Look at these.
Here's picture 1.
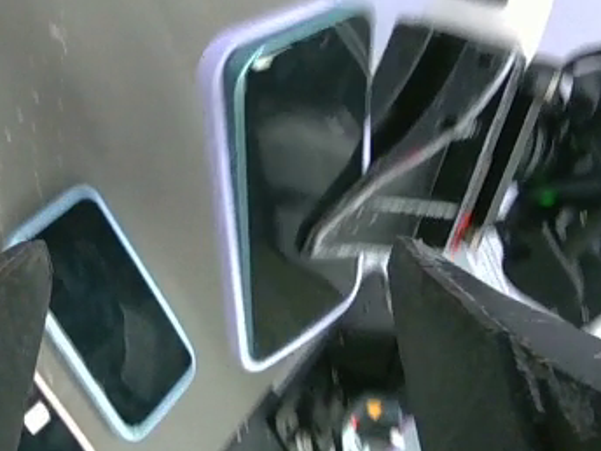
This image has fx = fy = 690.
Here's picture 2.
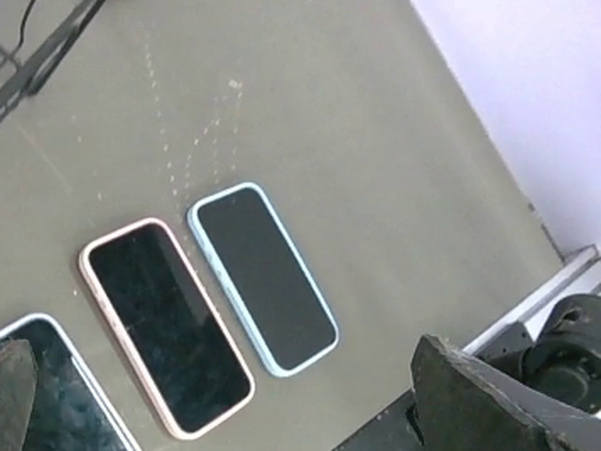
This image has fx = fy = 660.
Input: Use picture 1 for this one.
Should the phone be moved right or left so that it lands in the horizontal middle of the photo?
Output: right
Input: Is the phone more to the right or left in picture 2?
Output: left
